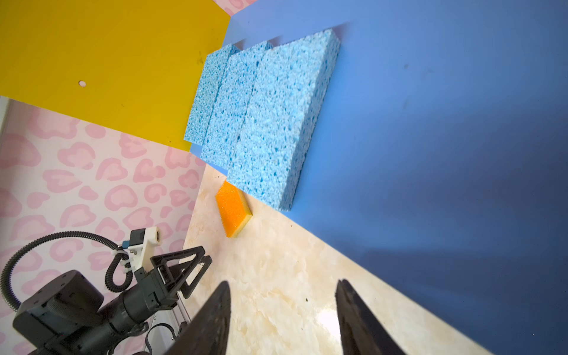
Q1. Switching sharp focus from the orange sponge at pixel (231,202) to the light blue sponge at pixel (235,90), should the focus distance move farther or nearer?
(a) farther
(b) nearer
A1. b

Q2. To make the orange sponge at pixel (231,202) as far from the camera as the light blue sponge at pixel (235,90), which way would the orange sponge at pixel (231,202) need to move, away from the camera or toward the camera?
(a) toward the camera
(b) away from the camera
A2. a

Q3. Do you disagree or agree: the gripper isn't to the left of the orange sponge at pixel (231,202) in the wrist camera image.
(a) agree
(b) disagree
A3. a

